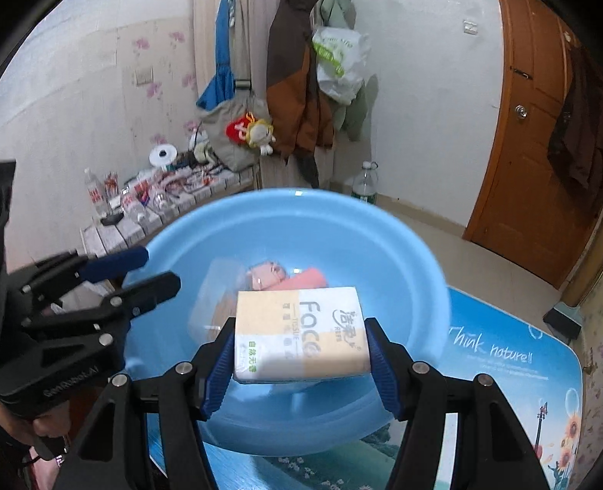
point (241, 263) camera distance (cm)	26.6
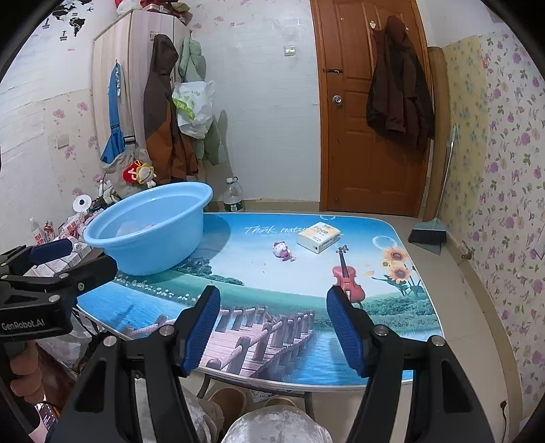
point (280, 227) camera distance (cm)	41.6
